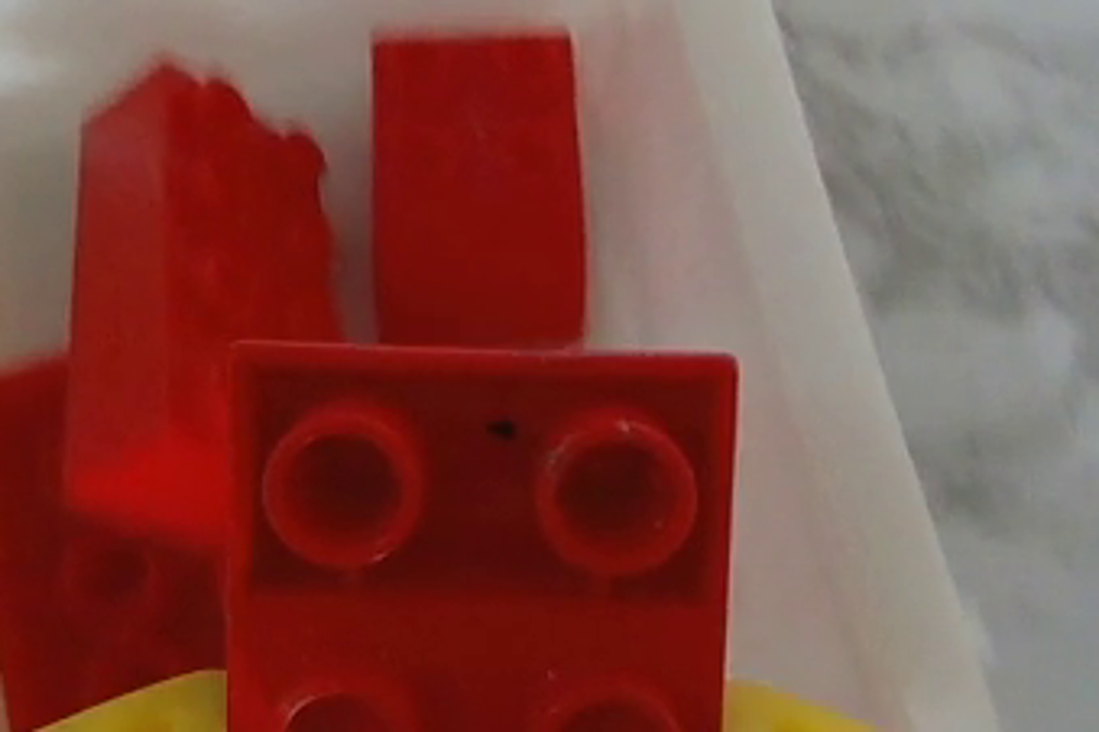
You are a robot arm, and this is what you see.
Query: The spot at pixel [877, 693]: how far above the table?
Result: Measured up from the table, the spot at pixel [877, 693] is at 7.5 cm.
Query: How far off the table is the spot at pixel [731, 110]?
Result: Relative to the table, the height of the spot at pixel [731, 110] is 7.6 cm.
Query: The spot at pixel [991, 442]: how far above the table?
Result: Relative to the table, the height of the spot at pixel [991, 442] is 0.0 cm.
